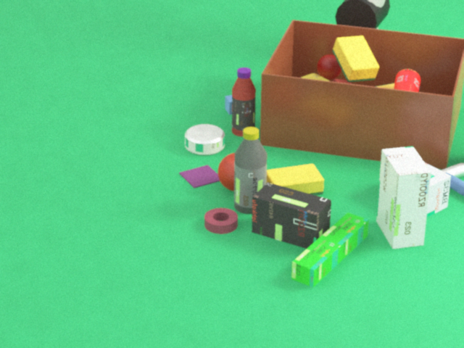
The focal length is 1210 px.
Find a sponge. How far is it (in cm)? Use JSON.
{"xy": [355, 59], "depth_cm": 262.7}
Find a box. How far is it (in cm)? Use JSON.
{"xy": [290, 215], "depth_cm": 225.2}
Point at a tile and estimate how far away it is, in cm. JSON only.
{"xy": [200, 176], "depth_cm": 249.3}
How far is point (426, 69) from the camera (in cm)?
275.1
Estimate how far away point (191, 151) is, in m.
2.579
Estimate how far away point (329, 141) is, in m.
2.568
